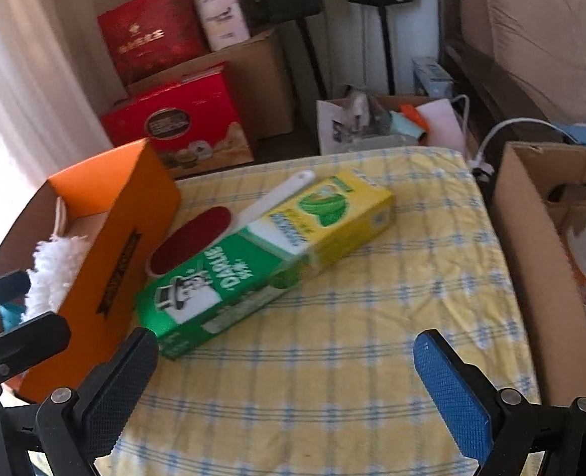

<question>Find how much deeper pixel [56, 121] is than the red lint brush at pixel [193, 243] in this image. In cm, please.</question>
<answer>around 14.5 centimeters</answer>
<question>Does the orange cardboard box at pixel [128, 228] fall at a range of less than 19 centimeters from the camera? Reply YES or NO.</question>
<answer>NO</answer>
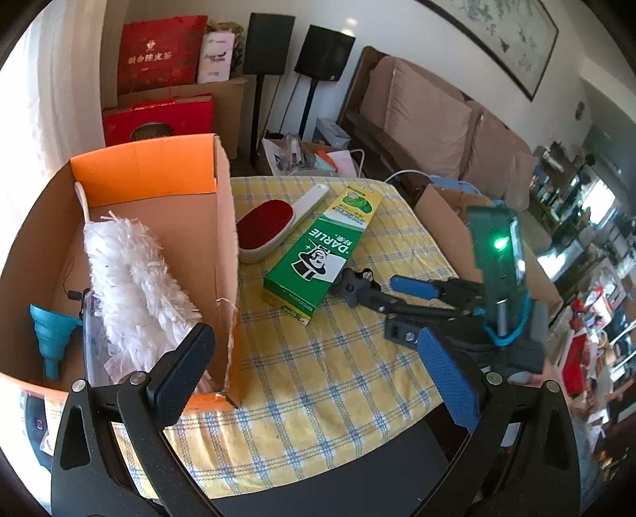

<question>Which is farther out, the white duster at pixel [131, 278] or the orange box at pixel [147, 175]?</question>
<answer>the orange box</answer>
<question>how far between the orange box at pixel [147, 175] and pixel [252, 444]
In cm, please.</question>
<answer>around 33.8 centimeters</answer>
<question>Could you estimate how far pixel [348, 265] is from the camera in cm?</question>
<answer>around 31.1 centimeters</answer>
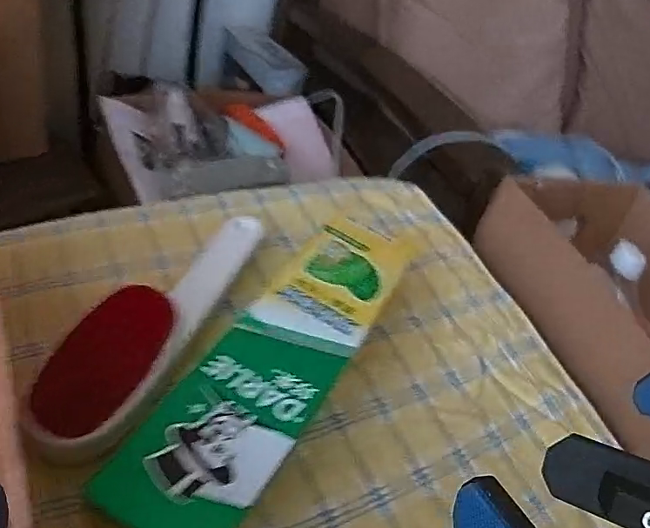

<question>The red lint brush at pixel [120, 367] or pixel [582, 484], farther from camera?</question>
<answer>the red lint brush at pixel [120, 367]</answer>
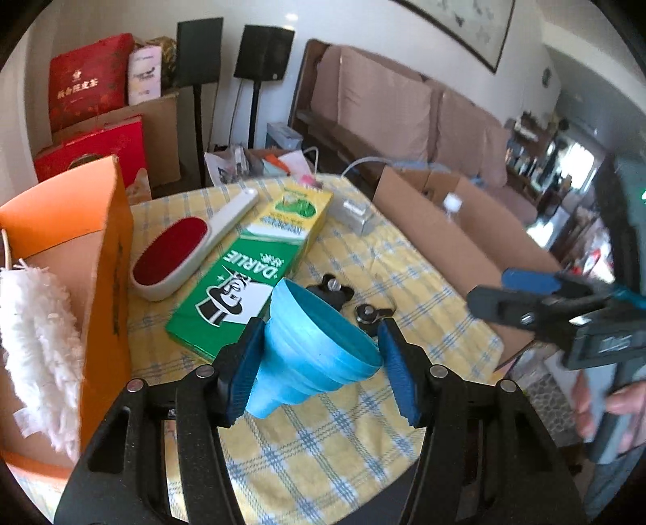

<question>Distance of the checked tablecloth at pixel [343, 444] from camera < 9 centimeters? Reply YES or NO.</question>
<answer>NO</answer>
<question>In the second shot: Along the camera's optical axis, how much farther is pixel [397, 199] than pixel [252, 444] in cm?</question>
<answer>around 30.5 centimeters</answer>
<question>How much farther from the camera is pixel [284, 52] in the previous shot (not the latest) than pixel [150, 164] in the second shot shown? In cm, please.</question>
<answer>72.4 centimeters</answer>
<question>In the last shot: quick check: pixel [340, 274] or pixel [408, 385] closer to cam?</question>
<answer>pixel [408, 385]</answer>
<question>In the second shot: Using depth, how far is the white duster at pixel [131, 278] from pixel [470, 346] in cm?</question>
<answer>around 25.2 centimeters</answer>
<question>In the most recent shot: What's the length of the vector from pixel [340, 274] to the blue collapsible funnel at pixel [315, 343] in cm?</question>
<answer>around 18.1 centimeters</answer>
